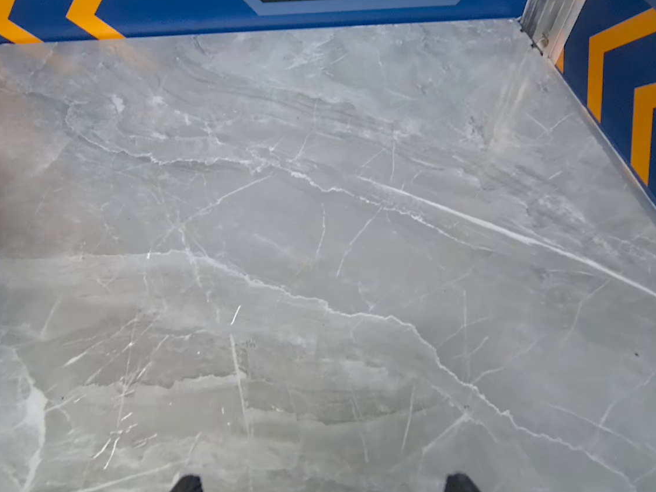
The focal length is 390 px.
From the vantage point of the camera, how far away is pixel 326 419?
19.1 cm

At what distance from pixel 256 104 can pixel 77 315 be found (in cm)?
20.2

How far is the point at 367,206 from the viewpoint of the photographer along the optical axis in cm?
27.2

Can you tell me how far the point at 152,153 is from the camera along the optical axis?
11.82 inches

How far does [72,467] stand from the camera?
17.7 centimetres

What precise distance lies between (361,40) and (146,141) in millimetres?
220

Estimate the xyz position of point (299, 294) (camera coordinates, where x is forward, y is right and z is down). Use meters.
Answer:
(0.232, -0.017, 0.027)

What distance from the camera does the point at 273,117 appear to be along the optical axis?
0.325 m

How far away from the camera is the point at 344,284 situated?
0.773ft

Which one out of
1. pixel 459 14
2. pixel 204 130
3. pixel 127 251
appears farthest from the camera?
pixel 459 14

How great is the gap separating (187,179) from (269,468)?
191 mm

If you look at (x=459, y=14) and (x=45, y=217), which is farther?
(x=459, y=14)

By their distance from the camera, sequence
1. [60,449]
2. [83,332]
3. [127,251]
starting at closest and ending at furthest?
[60,449] < [83,332] < [127,251]

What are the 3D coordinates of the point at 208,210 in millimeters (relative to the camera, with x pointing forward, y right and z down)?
(268, -81, -22)

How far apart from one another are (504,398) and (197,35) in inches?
15.63

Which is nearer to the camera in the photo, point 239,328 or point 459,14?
point 239,328

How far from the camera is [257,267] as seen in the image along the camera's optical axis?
0.794ft

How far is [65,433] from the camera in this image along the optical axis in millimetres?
186

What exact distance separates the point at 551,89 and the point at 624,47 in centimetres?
8.6

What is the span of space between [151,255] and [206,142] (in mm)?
101

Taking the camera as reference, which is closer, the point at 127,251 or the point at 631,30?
the point at 127,251

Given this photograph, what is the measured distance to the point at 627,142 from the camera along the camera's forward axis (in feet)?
1.197

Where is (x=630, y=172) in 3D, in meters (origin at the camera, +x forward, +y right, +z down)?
(0.362, 0.278, -0.062)
